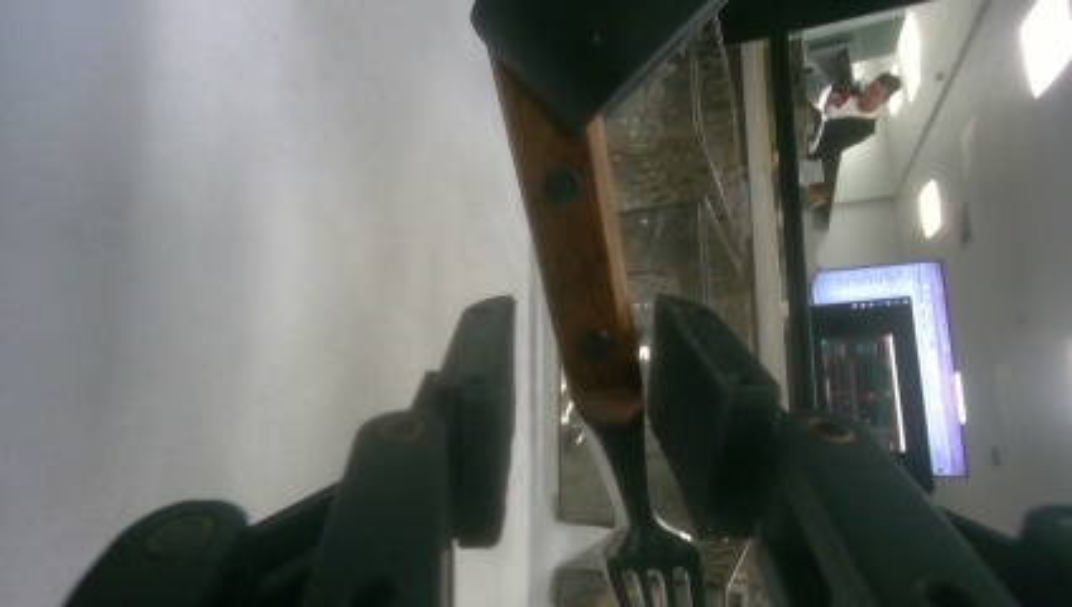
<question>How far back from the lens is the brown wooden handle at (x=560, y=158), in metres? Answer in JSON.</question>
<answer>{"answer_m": 0.081}</answer>
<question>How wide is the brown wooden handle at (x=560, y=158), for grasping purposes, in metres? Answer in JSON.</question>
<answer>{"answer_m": 0.013}</answer>
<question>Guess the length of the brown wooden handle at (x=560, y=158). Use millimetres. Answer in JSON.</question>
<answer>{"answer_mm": 48}</answer>
